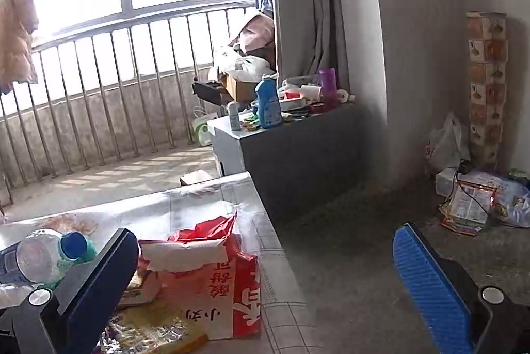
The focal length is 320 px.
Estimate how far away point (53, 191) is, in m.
1.92
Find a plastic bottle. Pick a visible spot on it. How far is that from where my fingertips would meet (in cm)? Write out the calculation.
Where the fingertips would meet: pixel (267, 230), depth ≈ 12.9 cm
Plastic bottle: pixel (268, 93), depth ≈ 115.6 cm
Ahead = object depth - fingertip depth = 115.6 - 12.9 = 102.7 cm
Right of the fingertips ≈ 1.1 cm
Down from the fingertips ≈ -21.6 cm
Distance = √(ahead² + right² + down²) = √(102.7² + 1.1² + (-21.6)²) = 105.0 cm
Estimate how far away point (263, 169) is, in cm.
120.3
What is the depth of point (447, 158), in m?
1.30
